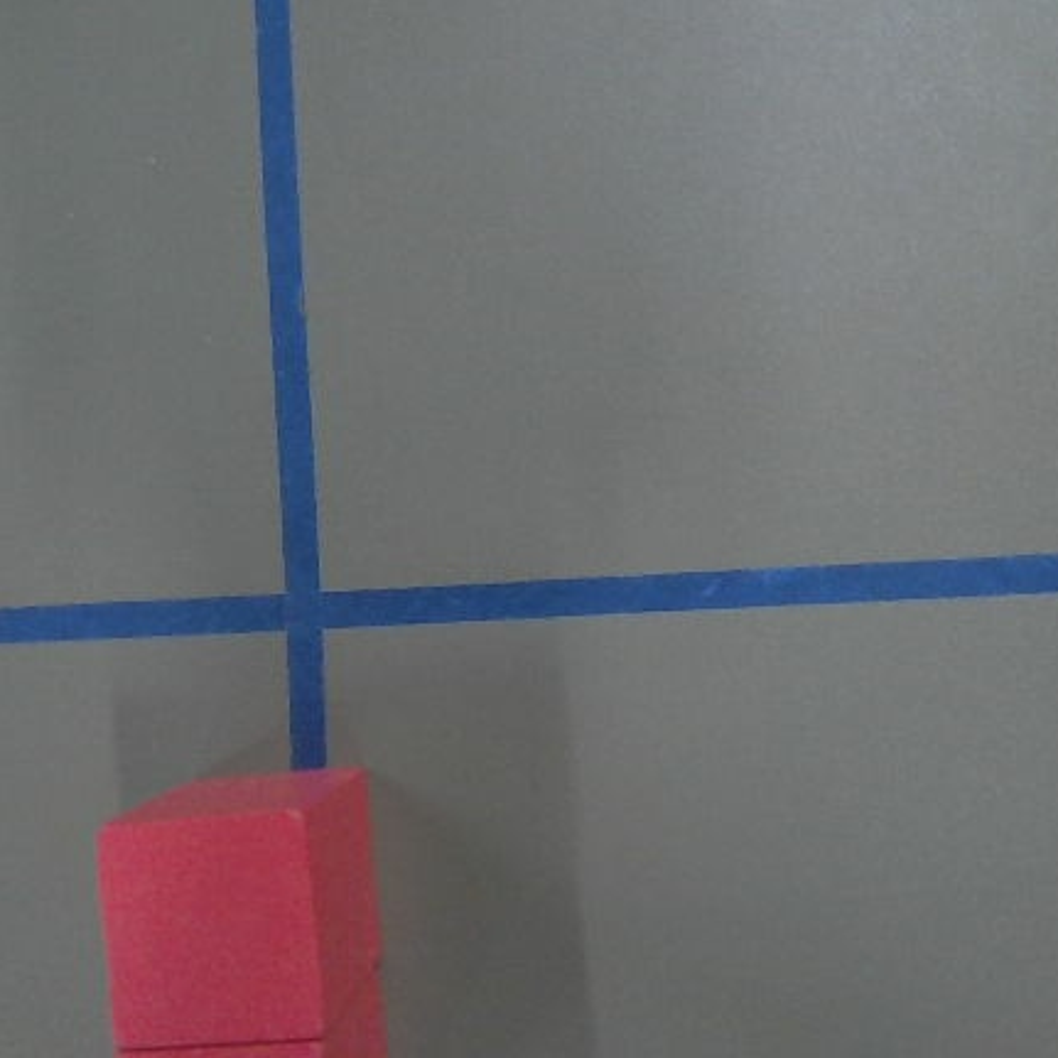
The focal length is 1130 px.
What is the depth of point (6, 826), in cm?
31.4
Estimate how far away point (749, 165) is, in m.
0.305
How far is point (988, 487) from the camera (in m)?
0.292
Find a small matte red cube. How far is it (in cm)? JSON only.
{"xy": [236, 884], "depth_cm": 25.4}
